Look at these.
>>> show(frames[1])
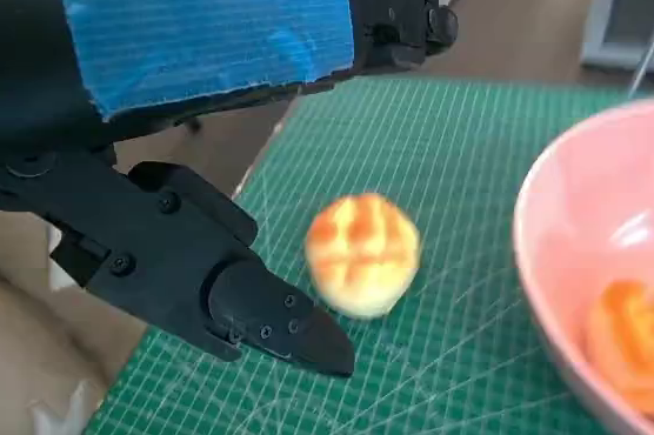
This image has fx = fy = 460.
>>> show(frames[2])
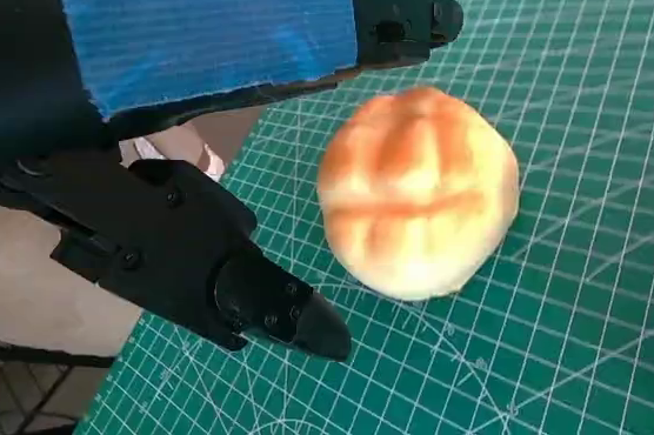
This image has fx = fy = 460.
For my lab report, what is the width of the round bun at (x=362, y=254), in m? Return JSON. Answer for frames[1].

{"estimate_m": 0.075}

